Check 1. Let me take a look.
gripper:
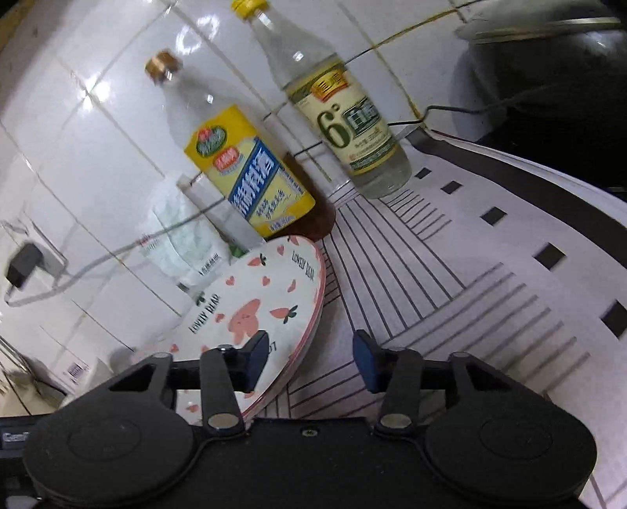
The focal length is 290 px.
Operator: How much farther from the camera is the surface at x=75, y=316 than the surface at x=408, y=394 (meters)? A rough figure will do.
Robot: Approx. 0.34 m
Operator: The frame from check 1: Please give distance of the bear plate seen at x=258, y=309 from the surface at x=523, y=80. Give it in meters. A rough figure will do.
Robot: Approx. 0.30 m
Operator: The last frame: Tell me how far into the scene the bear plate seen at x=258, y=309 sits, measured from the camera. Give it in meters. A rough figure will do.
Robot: Approx. 0.26 m
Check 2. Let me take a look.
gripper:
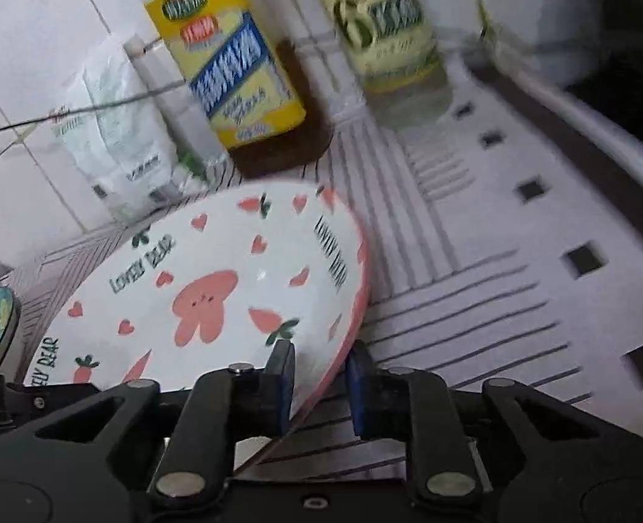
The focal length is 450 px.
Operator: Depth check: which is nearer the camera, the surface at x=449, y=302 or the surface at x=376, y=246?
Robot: The surface at x=449, y=302
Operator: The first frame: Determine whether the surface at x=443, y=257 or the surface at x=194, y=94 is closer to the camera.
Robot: The surface at x=443, y=257
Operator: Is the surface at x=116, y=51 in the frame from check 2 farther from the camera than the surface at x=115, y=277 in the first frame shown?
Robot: No
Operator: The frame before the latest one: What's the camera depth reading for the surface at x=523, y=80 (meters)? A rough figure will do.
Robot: Approx. 0.14 m
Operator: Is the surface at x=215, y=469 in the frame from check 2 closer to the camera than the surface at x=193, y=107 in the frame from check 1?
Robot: Yes
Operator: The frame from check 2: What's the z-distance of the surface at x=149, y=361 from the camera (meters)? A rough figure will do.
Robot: Approx. 0.21 m
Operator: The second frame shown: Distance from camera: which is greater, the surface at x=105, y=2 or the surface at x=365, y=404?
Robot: The surface at x=105, y=2
